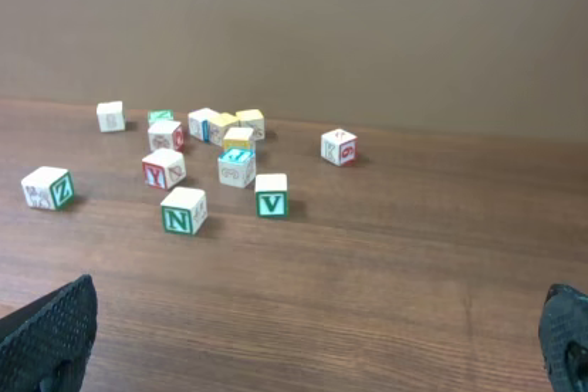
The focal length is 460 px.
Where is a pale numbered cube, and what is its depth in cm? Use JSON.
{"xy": [164, 164], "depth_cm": 47.5}
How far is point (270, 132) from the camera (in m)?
0.615
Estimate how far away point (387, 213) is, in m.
0.451
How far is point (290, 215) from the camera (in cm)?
44.5
